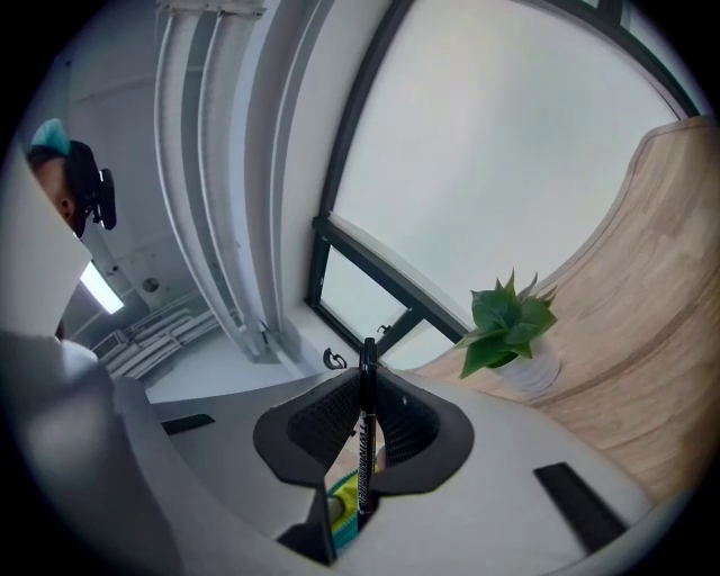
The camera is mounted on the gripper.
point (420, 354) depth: 117.0 centimetres.
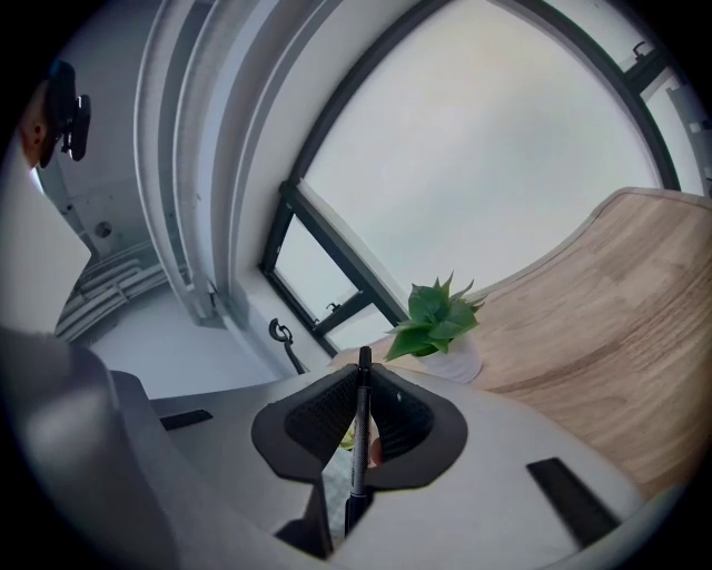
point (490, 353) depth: 23.4 centimetres.
